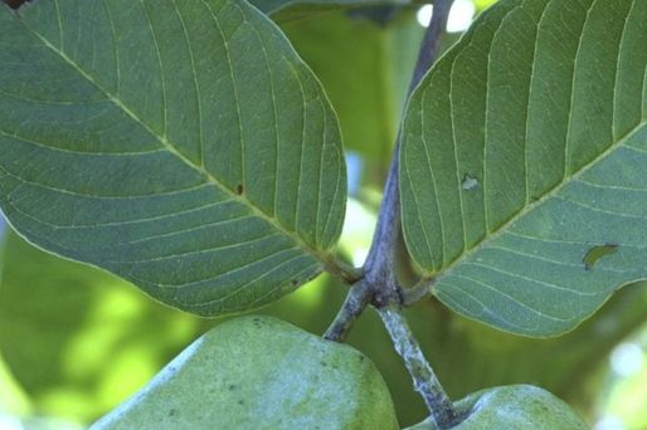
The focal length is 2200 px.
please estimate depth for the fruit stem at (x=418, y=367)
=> about 39 cm
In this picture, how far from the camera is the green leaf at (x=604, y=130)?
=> about 39 cm
